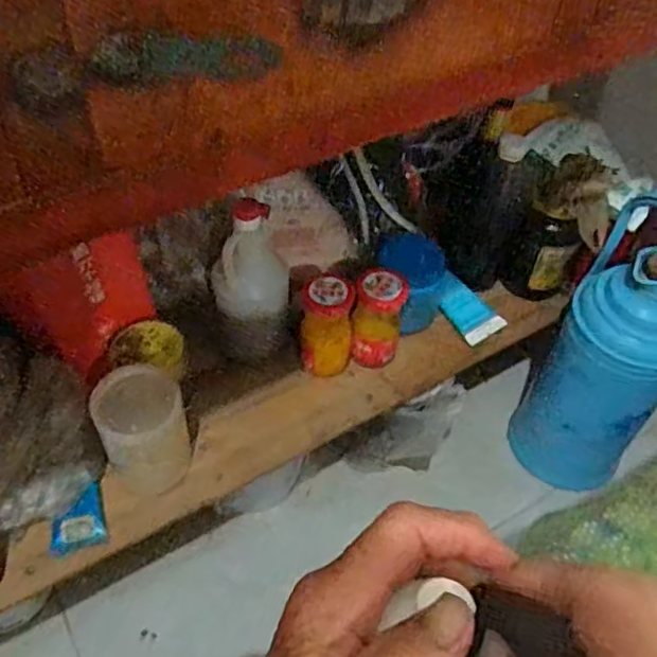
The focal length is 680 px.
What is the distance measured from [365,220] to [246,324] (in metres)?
0.248

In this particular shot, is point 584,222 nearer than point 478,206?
Yes

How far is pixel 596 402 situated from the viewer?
84.7 centimetres

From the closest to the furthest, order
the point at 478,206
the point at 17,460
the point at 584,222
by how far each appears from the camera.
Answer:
the point at 17,460, the point at 584,222, the point at 478,206

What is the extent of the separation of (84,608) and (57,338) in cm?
37.7

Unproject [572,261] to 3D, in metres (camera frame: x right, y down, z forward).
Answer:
(0.318, -0.088, 0.892)

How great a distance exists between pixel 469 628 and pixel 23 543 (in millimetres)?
577

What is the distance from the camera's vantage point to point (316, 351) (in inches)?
31.99

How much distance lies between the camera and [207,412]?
30.72 inches

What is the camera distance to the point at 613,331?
31.71 inches

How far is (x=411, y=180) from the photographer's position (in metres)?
0.897

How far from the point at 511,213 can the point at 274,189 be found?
30.6cm

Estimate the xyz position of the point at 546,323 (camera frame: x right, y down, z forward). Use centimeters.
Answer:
(28.8, -0.6, 90.4)

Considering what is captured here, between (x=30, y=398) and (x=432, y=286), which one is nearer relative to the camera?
(x=30, y=398)

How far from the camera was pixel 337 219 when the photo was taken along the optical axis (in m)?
0.911

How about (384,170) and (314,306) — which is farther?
(384,170)

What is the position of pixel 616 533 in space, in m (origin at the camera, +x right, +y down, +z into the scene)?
(0.170, 0.121, 0.404)

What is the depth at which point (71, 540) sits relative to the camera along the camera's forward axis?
0.697 metres

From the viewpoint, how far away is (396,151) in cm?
88.6

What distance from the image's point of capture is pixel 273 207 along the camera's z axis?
2.924 ft

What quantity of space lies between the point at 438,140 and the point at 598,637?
2.442 ft

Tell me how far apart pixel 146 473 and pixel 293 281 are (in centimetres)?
27.1

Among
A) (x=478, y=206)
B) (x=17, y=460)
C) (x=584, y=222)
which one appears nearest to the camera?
(x=17, y=460)
